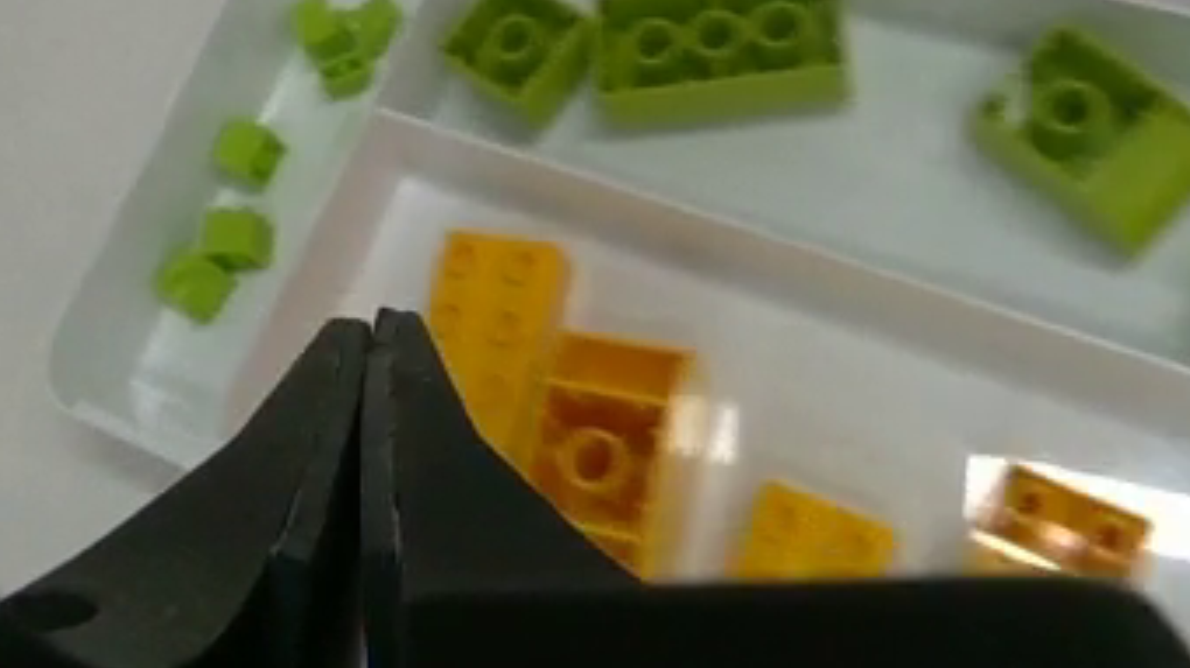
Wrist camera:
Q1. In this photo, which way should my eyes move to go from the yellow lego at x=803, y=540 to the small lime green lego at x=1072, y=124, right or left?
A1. right

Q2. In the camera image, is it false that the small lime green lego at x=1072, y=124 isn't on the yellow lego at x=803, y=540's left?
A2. no

